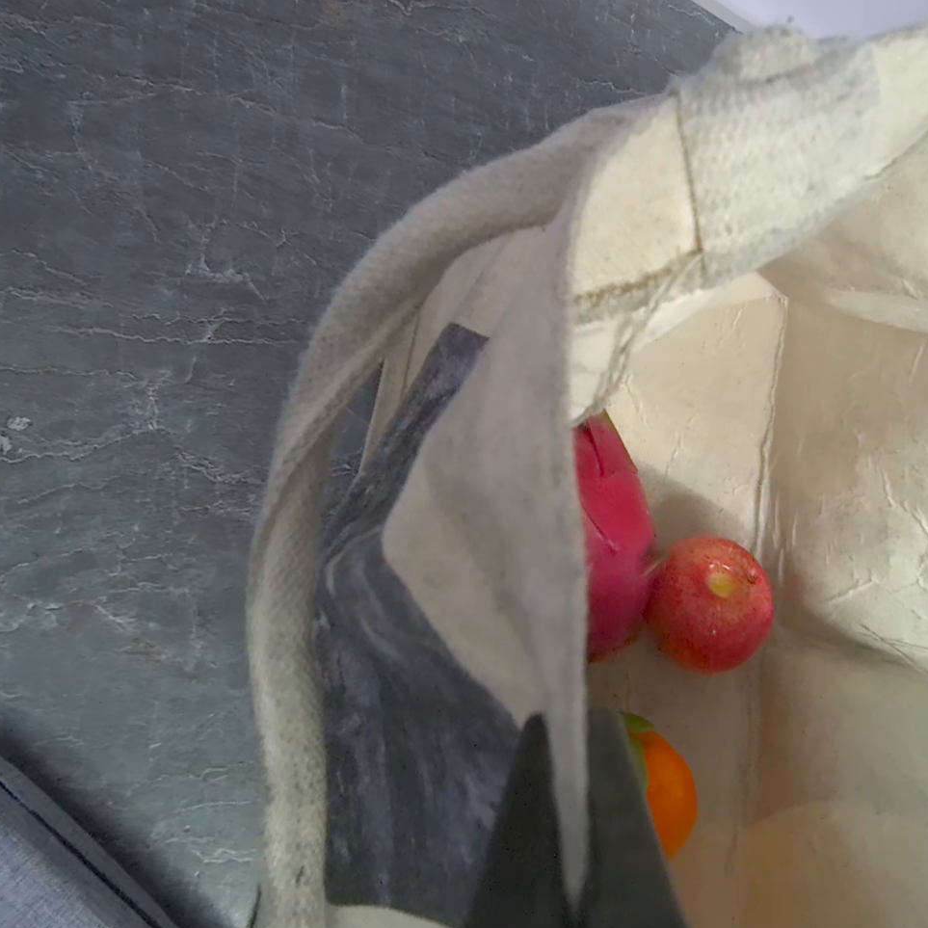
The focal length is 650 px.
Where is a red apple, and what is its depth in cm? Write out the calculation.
Pixel: (710, 591)
Endpoints: (681, 664), (740, 547)
Apparent span = √((740 - 681)² + (664 - 547)²) = 131 px
Physical span ≈ 6.0 cm
Distance from the camera = focal length × physical span / apparent span = 650 × 6.0 / 131 = 29.8 cm
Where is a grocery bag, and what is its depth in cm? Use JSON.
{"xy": [793, 213], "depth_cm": 10.8}
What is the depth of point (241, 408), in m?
0.309
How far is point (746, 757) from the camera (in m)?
0.331
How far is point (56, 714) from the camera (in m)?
0.259
